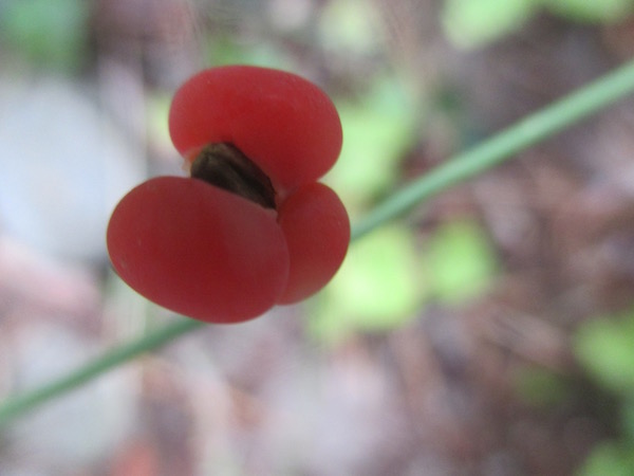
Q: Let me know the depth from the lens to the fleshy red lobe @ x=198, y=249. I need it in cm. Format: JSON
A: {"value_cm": 4.2}
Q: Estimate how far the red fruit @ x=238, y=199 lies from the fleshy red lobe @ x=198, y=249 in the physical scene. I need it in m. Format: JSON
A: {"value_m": 0.003}
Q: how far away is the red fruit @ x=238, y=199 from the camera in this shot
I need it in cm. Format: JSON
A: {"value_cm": 4.3}
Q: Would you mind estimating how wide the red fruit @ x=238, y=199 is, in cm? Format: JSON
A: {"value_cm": 1.2}
